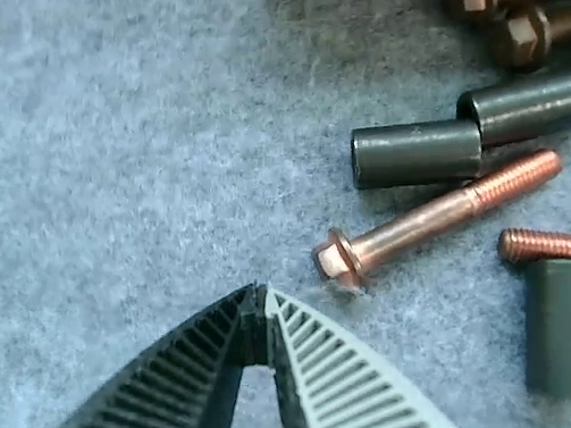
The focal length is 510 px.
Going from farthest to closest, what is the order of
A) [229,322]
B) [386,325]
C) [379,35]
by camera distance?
[379,35]
[386,325]
[229,322]

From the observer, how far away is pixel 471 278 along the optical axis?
0.141 meters

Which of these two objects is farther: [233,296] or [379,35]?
[379,35]

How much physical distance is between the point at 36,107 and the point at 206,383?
11.9 centimetres

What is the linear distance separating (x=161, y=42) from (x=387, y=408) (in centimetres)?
13.5

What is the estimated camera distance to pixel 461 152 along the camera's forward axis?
13.6 cm

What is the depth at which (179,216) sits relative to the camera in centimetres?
15.4

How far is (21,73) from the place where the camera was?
17.1 centimetres

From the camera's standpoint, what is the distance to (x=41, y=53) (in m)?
0.172

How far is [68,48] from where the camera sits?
0.172 meters

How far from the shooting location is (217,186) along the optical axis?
0.156 metres

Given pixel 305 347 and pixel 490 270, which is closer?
pixel 305 347

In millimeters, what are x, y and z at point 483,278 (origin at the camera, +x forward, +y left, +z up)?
(141, -54, -18)

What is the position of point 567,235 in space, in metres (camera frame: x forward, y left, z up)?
(0.135, -0.074, -0.006)

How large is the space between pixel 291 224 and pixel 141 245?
0.045m

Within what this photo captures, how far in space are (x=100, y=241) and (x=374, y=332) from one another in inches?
3.35

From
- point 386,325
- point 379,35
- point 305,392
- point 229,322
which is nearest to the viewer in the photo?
point 305,392

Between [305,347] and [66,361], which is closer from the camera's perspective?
[305,347]

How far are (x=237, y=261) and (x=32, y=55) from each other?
0.100 m

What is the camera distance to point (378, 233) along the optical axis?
13.7 centimetres

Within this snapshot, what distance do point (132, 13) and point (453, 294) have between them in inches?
5.35

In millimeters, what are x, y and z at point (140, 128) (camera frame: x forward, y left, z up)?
(162, 46, 27)

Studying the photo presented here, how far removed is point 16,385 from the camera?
14.8 cm
